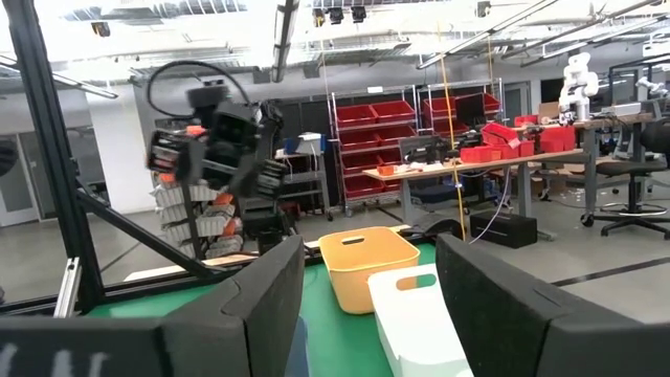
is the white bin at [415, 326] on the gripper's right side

yes

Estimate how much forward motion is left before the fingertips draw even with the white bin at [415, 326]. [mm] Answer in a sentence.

For the fingertips to be even with the white bin at [415, 326], the arm must advance 230 mm.

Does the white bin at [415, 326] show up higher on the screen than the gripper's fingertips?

No.

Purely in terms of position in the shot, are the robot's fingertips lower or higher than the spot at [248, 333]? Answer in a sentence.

In the shot, the robot's fingertips appear higher than the spot at [248, 333].

